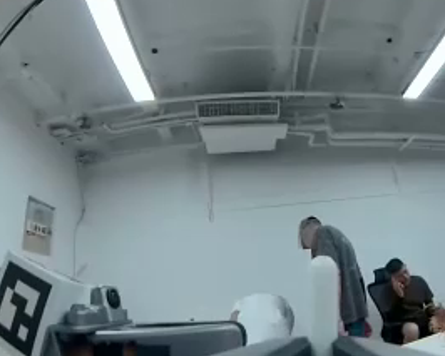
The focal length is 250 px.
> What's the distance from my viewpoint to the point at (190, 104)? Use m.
Roughly 3.294 m from the viewpoint.
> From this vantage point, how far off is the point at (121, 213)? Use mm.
3491 mm, roughly.
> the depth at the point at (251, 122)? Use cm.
I'd estimate 289.3 cm.
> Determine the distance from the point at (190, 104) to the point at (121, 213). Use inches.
About 65.2 in.
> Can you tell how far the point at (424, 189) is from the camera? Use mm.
It's about 2915 mm away.
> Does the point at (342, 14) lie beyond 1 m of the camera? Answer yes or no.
yes
